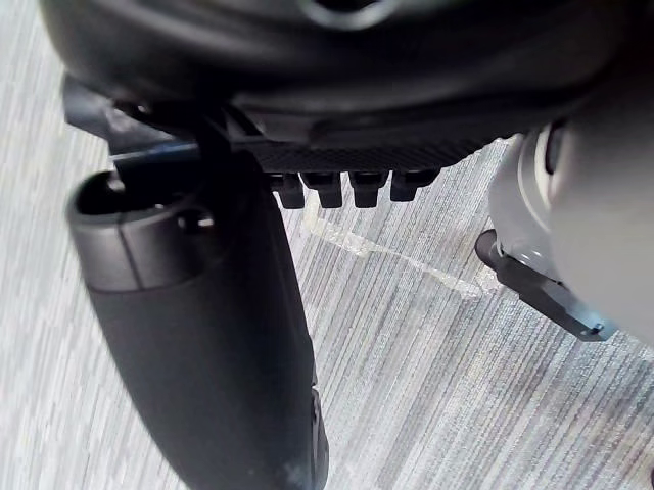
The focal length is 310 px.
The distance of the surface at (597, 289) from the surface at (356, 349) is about 53.3 cm.
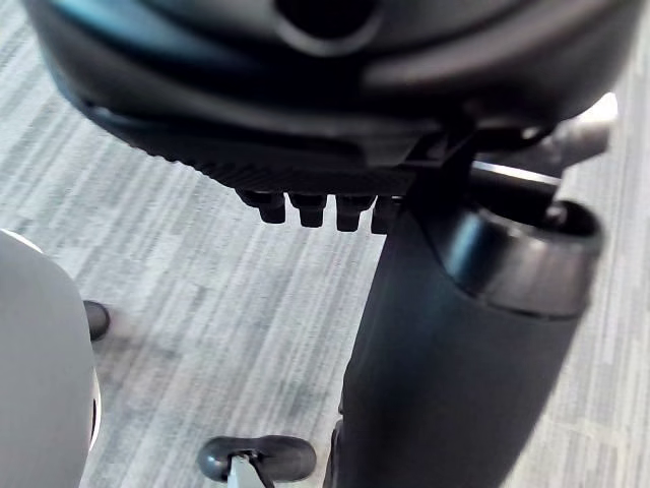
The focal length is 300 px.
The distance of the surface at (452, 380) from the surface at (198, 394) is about 54.0 cm.
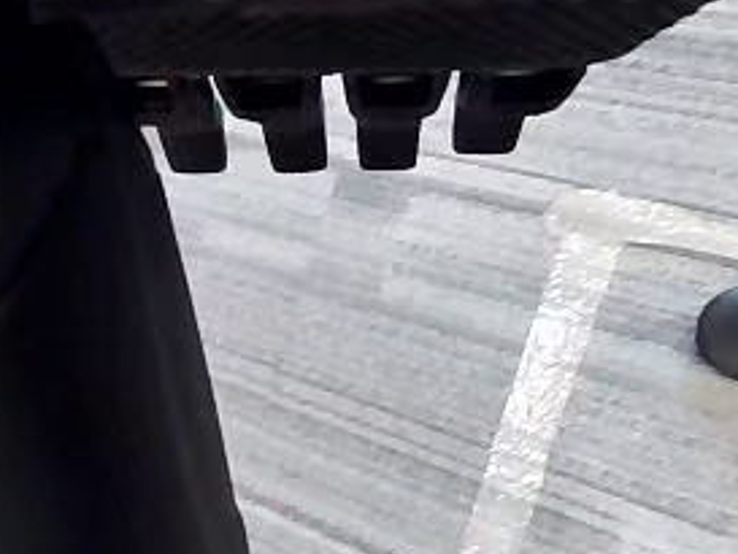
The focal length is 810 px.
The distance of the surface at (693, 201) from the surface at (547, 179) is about 9.6 cm.
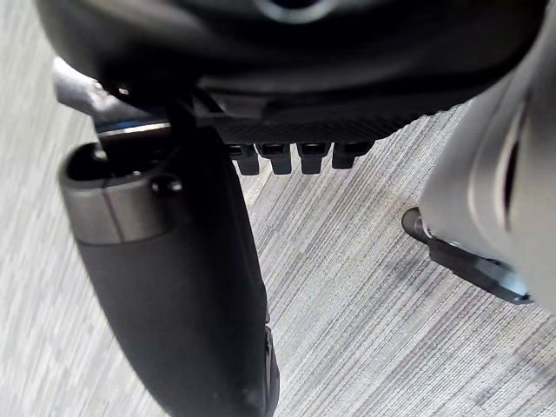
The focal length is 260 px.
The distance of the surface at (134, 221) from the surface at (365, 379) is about 64.7 cm.
